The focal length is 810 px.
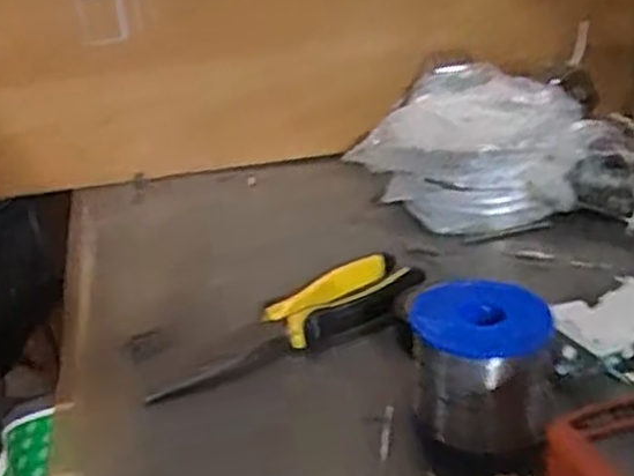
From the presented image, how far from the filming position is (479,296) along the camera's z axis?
41.6 centimetres

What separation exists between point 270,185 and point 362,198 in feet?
0.28

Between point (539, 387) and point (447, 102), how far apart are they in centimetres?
34.6

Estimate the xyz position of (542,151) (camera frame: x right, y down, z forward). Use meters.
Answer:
(0.163, -0.063, 0.601)

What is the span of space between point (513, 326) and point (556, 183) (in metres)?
0.24

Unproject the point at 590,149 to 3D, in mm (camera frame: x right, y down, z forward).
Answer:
(195, -63, 595)

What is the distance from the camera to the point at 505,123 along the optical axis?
63.6 centimetres

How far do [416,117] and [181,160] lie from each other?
229 millimetres

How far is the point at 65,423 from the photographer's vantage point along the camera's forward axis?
1.390 ft

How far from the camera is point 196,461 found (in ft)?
1.28

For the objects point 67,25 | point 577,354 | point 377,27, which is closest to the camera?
point 577,354

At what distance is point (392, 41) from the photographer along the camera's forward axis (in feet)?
2.55

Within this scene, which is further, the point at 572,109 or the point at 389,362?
the point at 572,109

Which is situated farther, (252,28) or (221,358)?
(252,28)

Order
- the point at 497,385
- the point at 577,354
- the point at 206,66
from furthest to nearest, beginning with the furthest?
1. the point at 206,66
2. the point at 577,354
3. the point at 497,385

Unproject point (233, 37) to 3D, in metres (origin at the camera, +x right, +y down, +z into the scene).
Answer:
(-0.070, -0.168, 0.673)

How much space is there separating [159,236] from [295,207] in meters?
0.12

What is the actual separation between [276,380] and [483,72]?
37.7cm

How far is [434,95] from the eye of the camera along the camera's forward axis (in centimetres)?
70.9

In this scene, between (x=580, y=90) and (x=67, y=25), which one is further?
(x=580, y=90)

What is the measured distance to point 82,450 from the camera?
40.4cm

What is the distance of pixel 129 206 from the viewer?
0.68 meters

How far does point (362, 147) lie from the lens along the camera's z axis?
0.64m
